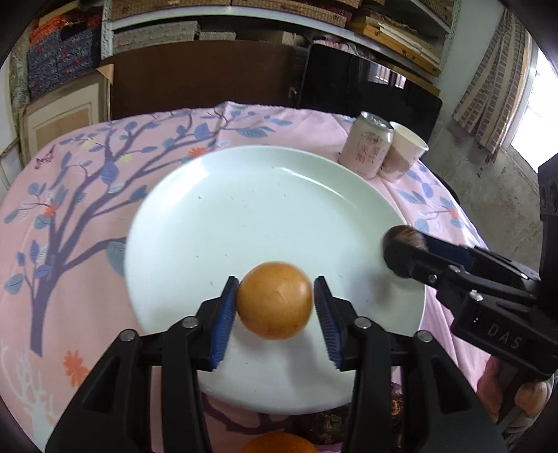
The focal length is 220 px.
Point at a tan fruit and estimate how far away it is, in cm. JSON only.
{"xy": [274, 298], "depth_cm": 9.9}
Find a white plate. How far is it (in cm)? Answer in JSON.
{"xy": [233, 209], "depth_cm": 20.8}
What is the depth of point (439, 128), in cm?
102.7
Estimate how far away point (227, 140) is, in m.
0.294
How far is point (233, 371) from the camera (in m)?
0.108
